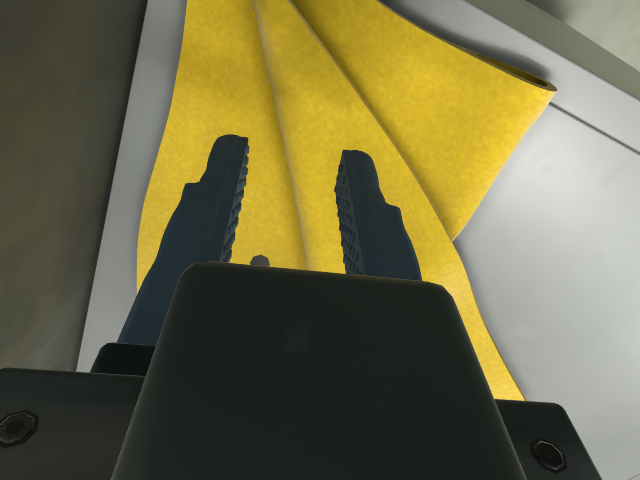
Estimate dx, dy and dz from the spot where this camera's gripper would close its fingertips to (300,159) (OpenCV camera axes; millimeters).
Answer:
(0, -11, 53)

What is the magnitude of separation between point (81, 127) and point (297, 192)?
108mm

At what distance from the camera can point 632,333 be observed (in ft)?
0.84

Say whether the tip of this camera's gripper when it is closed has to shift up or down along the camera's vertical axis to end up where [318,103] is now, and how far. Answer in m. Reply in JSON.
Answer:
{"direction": "up", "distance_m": 0.033}

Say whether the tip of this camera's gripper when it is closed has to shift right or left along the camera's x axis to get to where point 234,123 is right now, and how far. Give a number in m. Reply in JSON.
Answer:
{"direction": "left", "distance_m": 0.034}

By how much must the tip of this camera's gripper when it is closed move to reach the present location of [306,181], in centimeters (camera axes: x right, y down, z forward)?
(0.3, -0.1, 5.8)

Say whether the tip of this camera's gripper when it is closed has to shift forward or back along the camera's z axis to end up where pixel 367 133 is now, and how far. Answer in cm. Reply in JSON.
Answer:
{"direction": "forward", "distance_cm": 4.3}

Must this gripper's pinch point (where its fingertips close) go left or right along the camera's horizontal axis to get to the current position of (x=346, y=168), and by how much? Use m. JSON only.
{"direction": "right", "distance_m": 0.018}

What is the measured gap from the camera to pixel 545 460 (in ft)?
0.20

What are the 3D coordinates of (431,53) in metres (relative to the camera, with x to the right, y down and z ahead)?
(0.046, -0.078, 0.190)

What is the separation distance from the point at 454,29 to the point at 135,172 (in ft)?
0.62

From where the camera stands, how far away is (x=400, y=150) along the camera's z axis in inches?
8.58

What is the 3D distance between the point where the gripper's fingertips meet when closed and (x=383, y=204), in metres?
0.05

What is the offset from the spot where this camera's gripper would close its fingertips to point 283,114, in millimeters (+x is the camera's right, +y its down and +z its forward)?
(-7, -30, 43)

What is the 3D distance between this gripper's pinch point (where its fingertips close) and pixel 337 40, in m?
0.07

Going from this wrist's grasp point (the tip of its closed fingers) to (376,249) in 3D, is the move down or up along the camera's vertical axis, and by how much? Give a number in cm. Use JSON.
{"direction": "down", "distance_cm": 3.0}

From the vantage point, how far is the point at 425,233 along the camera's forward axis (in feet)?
0.76

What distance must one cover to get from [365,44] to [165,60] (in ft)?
0.34

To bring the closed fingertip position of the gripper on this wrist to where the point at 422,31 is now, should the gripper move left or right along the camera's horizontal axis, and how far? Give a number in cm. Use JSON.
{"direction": "right", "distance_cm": 5.1}

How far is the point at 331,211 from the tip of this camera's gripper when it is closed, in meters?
0.07
